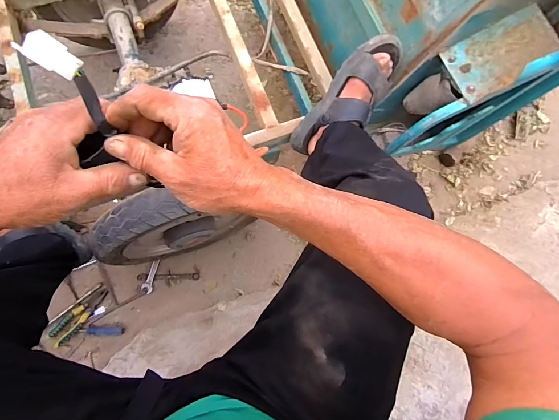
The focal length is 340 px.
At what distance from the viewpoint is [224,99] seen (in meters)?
1.158

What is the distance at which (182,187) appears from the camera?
9.93 inches

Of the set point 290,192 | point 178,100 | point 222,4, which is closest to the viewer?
point 178,100

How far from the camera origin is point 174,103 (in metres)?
0.239

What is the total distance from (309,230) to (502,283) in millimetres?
144

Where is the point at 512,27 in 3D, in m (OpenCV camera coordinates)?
(0.403, -0.317, 0.632)

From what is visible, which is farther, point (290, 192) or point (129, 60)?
point (129, 60)

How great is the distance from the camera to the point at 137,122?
269mm

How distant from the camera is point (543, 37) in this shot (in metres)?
0.618

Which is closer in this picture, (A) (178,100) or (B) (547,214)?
(A) (178,100)

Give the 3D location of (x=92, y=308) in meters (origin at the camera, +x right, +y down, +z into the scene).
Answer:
(-0.534, 0.280, 0.944)

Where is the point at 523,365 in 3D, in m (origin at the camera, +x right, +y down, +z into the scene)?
(0.161, 0.103, 0.241)

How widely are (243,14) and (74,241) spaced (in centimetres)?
100.5

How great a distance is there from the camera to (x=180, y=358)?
2.917 ft

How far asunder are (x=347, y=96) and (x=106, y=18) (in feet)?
2.385

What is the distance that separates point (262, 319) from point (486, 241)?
86.6 cm

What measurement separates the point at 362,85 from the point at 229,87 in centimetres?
59.6

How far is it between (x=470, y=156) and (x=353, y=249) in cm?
104.3

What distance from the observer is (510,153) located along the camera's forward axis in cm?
116.7

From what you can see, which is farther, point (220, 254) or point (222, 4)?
point (220, 254)

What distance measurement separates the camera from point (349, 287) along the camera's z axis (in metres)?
0.345

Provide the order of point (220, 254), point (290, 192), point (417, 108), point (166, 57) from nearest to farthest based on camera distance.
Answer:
point (290, 192) → point (417, 108) → point (220, 254) → point (166, 57)

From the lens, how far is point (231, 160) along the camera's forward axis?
0.254m
